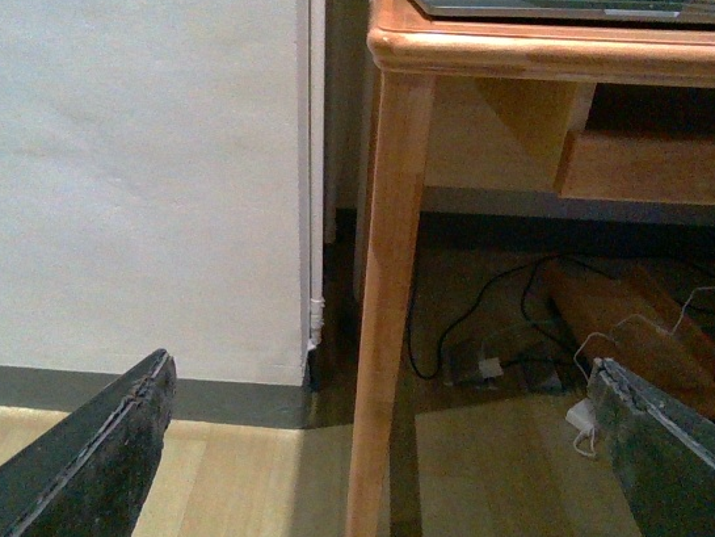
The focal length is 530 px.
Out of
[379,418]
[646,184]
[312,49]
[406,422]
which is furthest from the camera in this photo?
[406,422]

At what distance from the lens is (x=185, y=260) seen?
31.19 inches

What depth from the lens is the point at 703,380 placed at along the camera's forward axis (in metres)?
1.065

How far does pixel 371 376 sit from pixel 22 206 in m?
0.586

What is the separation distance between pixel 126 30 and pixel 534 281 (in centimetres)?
120.8

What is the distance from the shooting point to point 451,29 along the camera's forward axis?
13.75 inches

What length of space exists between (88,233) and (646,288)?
1.278 metres

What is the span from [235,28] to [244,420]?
2.252ft

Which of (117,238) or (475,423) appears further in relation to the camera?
(475,423)

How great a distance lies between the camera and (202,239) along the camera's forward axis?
0.773m

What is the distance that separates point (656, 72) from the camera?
33.5 cm

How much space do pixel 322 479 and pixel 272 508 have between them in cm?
9.8

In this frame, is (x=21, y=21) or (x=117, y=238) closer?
(x=21, y=21)

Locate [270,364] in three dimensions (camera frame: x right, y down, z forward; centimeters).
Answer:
(-15.1, 16.7, 90.8)

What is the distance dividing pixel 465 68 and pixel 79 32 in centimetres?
51.6

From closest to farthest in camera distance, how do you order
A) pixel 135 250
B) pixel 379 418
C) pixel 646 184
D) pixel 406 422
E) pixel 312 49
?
pixel 646 184, pixel 379 418, pixel 312 49, pixel 135 250, pixel 406 422

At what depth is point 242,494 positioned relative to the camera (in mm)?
873

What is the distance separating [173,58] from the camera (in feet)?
2.074

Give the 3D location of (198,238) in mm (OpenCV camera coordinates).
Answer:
(-237, -45, 771)

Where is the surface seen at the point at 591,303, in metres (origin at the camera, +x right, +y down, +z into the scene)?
(0.559, 0.085, 1.276)

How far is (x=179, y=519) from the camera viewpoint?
0.828 m

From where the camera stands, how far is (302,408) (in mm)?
970

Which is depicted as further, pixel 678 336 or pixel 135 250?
pixel 678 336
